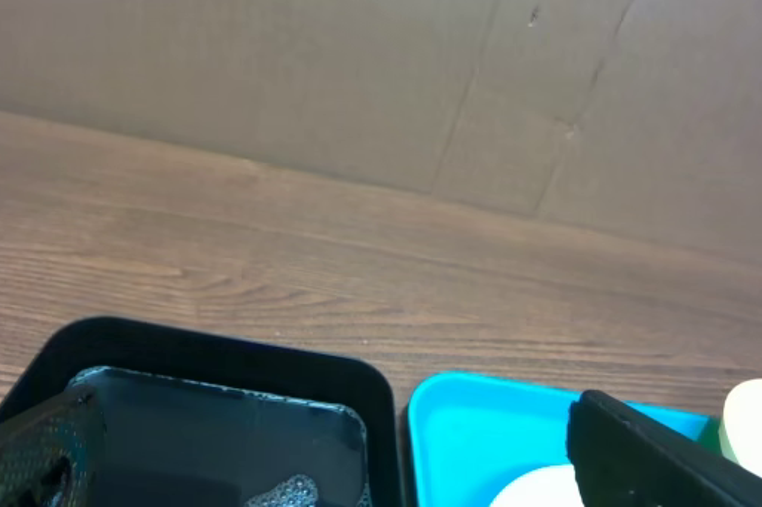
### Please estimate how far the blue plate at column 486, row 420 lies ahead of the gripper tips along its pointing axis. Measure in centimeters. No need to be exact.
17

### For the fingers to point straight at the blue plate, how much horizontal and vertical travel is needed? Measure in centimeters. No need to be exact.
10 right, 18 down

